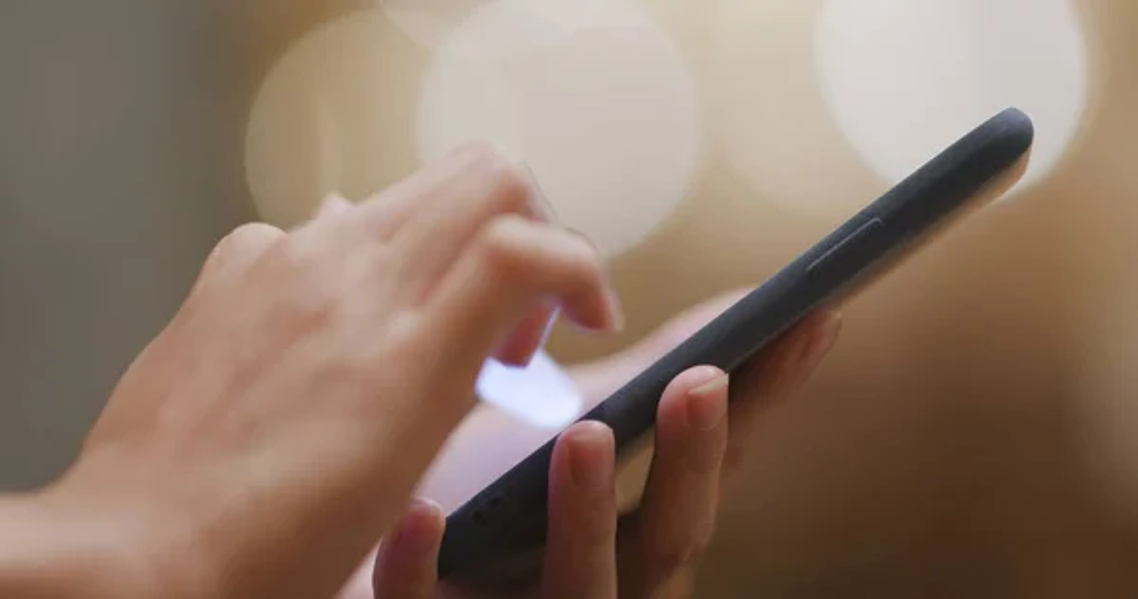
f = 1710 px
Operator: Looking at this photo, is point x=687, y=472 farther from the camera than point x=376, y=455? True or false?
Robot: true
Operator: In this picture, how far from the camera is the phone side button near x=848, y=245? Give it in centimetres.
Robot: Close to 34.7 cm.
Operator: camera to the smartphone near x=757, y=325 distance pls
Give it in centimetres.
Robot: Depth: 35.4 cm.
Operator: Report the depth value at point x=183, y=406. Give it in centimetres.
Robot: The camera is 32.7 cm from point x=183, y=406.
